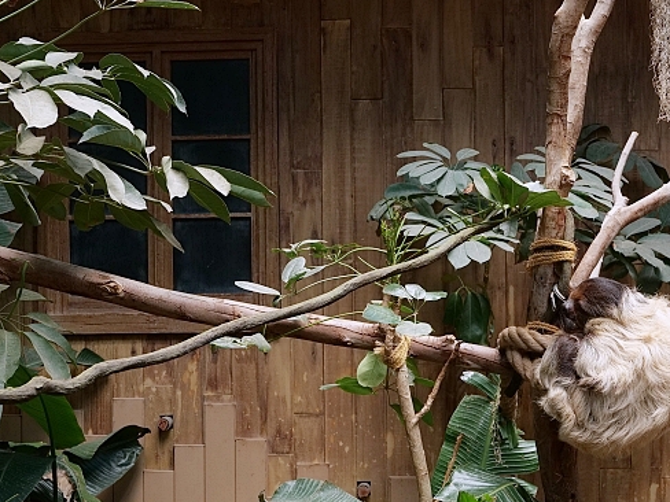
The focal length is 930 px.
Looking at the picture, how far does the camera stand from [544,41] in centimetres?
326

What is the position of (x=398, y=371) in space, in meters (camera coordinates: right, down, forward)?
(0.14, 0.26, 2.02)

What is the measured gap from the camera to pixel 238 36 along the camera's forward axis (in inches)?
134

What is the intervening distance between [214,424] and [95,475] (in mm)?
748

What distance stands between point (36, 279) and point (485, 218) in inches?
36.4

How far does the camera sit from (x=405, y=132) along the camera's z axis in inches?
130

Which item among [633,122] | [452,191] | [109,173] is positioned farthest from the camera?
[633,122]

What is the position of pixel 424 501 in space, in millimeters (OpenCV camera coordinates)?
(197, 548, 1993)

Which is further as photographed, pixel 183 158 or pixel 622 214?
pixel 183 158

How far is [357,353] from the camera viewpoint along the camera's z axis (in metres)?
3.24

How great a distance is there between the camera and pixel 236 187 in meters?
1.97

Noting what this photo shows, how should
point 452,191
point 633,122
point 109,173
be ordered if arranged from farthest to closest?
point 633,122 > point 452,191 > point 109,173

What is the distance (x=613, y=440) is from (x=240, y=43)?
225 cm

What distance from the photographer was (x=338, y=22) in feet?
11.1

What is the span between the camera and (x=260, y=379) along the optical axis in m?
3.28

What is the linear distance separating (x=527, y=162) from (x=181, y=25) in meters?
1.34

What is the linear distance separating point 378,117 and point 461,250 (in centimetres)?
89

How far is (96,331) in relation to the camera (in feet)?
10.8

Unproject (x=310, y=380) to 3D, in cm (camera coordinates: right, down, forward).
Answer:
(-8, 46, 326)

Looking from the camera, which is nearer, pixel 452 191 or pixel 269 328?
pixel 269 328

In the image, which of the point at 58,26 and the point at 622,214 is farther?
the point at 58,26

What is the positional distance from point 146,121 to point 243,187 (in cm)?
161

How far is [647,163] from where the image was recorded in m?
2.93
